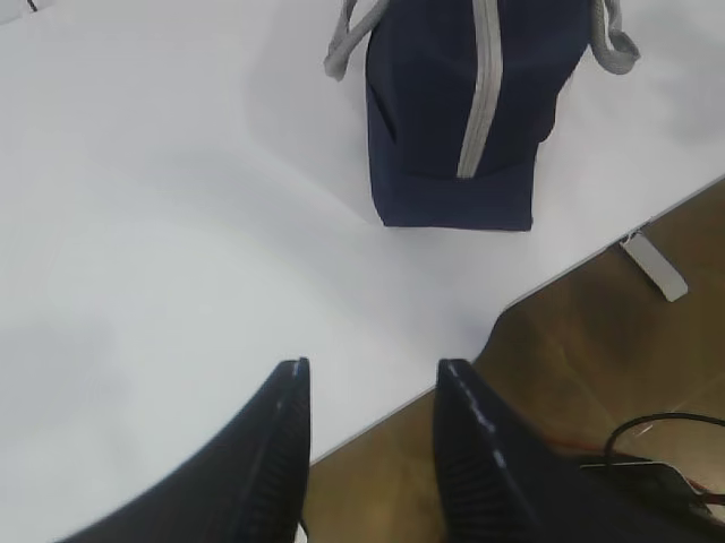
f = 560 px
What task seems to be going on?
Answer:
The gripper seems to be approaching an item on the tabletop, perhaps to grasp or open it.
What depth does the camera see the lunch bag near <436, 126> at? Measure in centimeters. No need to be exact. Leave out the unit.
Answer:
37
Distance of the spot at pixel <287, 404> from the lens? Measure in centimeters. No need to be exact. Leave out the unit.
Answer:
9
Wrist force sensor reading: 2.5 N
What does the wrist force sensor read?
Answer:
2.5 N
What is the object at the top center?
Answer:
It is a dark navy fabric bag with a grey zipper and grey handles.
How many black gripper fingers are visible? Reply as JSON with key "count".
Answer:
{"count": 2}
